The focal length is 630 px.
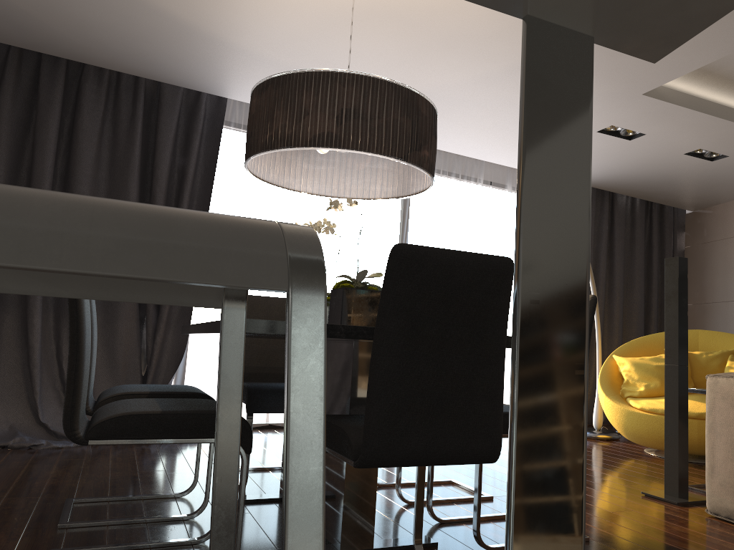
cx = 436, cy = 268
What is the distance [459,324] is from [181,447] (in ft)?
10.3

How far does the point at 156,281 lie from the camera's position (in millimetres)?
439

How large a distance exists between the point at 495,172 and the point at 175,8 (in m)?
3.79

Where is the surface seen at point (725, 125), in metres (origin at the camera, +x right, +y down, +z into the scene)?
(2.18, -1.08, 4.77)

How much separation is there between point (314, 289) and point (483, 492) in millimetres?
2887

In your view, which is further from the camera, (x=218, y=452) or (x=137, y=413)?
(x=137, y=413)

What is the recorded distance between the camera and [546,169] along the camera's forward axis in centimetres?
48

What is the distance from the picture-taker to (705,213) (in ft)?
23.9

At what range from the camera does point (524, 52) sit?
0.49 meters

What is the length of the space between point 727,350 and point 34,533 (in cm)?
481

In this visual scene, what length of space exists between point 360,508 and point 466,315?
92 centimetres

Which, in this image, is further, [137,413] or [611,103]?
[611,103]

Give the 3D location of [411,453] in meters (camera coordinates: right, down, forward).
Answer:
(-0.06, 0.47, 1.60)

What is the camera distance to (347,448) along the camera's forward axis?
163cm

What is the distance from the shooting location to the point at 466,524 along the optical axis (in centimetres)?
259

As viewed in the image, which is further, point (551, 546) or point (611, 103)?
point (611, 103)

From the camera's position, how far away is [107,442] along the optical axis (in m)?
1.74

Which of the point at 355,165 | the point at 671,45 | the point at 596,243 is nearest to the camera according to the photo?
the point at 671,45

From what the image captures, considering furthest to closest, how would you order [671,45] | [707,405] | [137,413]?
[707,405]
[137,413]
[671,45]

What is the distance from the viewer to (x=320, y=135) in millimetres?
2313

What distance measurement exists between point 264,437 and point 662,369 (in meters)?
3.12

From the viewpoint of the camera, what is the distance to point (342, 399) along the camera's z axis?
7.37 ft

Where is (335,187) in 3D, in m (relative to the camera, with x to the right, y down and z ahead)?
(-0.46, -0.37, 2.89)
